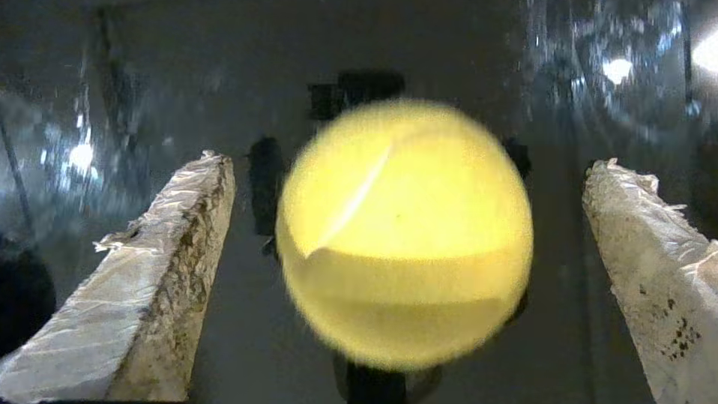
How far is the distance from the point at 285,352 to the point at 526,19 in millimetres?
151

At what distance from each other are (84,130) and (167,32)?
4.5 cm

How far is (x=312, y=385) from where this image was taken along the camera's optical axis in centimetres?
19.2

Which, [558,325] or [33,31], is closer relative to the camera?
[33,31]

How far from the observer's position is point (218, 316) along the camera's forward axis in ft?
0.612

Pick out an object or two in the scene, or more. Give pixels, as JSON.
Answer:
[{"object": "tennis ball", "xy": [404, 233]}]

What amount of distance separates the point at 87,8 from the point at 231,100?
0.182 ft

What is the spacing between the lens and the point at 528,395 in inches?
7.50

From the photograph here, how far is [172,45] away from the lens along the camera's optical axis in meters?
0.163

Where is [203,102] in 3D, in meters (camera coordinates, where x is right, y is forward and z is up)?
(-0.054, 0.167, 0.034)

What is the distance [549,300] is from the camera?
0.184 metres

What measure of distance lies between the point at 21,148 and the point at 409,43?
140mm

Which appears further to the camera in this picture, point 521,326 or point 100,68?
point 521,326

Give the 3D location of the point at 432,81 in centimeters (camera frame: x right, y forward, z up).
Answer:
(2.6, 16.7, 4.2)

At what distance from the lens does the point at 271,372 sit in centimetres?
19.0

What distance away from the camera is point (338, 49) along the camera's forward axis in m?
0.165

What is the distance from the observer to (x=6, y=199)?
0.173 meters
